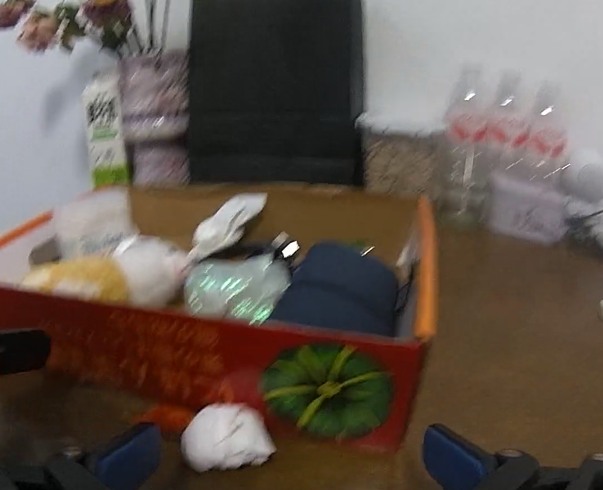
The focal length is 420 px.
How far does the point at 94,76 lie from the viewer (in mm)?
655

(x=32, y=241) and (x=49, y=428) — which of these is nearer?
(x=49, y=428)

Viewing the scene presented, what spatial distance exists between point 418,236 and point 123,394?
8.79 inches

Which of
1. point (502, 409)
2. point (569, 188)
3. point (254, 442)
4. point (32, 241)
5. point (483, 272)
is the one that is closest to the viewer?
point (254, 442)

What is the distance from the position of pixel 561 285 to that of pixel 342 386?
1.055ft

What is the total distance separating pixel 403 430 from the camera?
171 millimetres

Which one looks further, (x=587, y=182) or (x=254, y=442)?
(x=587, y=182)

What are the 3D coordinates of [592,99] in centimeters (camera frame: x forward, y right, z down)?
(51.1, 45.0, -25.6)

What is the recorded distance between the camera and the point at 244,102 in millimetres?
575

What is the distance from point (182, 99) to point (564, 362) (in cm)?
61.2

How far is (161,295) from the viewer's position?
11.21 inches

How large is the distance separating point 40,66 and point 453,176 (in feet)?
2.94

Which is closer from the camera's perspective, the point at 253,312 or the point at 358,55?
the point at 253,312

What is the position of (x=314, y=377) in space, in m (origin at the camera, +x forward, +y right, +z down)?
(0.169, 0.006, 0.056)

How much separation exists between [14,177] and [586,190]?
4.020ft

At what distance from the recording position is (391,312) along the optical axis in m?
0.24

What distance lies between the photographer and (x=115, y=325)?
0.19 m

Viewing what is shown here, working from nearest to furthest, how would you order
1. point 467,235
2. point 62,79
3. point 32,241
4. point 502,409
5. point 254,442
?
point 254,442 → point 502,409 → point 32,241 → point 467,235 → point 62,79

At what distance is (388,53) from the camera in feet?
1.95

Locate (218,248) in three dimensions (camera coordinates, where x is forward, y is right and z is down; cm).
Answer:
(37.4, -7.5, 0.2)

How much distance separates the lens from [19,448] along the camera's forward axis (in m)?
0.17

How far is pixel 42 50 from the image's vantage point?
514mm

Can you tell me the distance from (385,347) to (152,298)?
18.3 cm
